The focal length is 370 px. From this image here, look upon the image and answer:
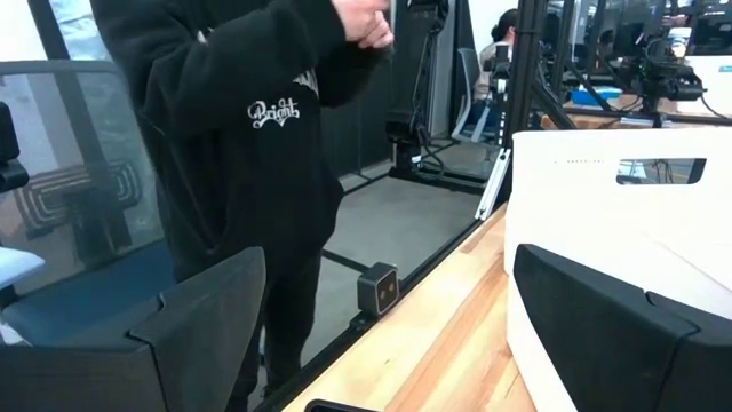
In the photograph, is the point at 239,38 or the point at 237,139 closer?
the point at 239,38

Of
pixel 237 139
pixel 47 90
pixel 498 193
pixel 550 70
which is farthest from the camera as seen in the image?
pixel 550 70

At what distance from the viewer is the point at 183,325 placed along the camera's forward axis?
66 millimetres

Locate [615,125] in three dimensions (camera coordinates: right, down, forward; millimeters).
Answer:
(967, -307, 1415)

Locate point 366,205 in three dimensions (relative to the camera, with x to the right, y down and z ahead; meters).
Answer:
(0.026, -0.002, 2.724)

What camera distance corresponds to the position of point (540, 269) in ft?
0.332

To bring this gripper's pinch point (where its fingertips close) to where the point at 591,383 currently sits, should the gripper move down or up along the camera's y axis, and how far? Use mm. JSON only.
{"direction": "down", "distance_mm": 21}

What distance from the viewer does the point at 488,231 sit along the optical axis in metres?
0.630

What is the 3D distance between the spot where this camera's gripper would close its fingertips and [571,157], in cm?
28.6

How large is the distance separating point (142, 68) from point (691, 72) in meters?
1.655

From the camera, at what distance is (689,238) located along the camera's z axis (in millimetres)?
350

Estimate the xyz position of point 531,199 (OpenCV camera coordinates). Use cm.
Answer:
(14.6, -0.5, 32.2)

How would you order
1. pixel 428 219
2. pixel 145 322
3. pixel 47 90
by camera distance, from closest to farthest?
pixel 145 322 < pixel 47 90 < pixel 428 219

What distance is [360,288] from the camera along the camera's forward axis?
42.5 centimetres

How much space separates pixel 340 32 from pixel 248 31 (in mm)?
110

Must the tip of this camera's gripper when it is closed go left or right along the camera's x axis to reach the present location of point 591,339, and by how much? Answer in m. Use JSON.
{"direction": "right", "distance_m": 0.040}

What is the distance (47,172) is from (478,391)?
1.282 meters

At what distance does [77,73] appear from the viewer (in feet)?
3.426

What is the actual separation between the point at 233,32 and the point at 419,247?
71.08 inches

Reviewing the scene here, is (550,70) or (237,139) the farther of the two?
(550,70)

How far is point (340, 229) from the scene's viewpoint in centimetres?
237.7

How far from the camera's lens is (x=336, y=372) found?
0.368 metres

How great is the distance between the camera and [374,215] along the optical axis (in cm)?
254.5

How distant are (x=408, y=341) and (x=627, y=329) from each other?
352mm

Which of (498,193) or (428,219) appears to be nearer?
(498,193)

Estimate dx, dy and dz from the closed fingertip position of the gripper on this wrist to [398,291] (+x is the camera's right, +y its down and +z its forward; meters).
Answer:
(0.033, 0.085, 0.344)

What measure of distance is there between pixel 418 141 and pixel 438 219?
1703 mm
